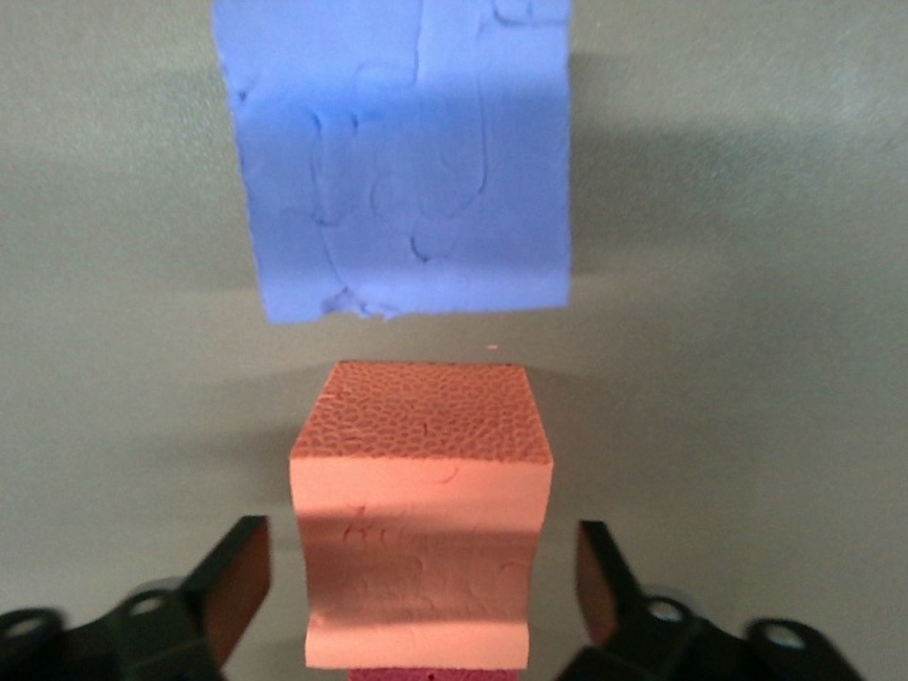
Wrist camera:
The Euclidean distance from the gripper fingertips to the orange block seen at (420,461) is 5.7 centimeters.
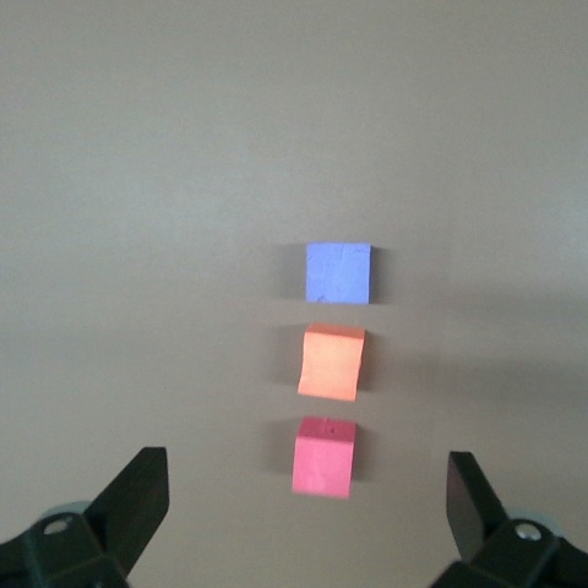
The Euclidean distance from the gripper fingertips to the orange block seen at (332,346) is 30.7 centimeters.
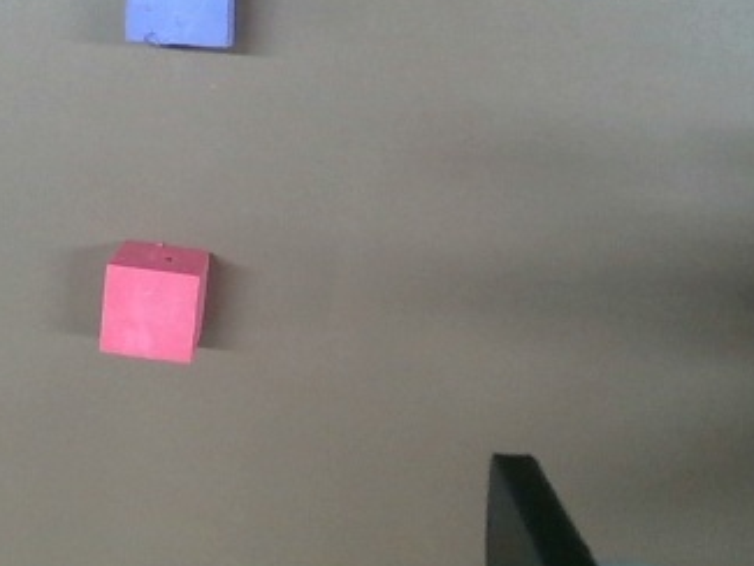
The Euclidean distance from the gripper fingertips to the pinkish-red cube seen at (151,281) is 40.7 centimeters.
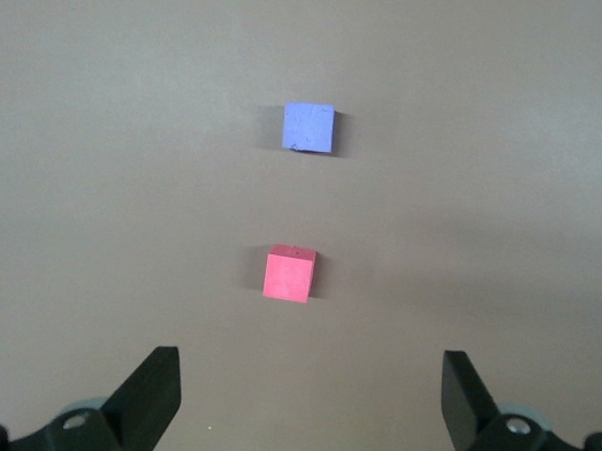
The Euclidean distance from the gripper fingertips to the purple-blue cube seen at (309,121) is 43.5 centimeters.
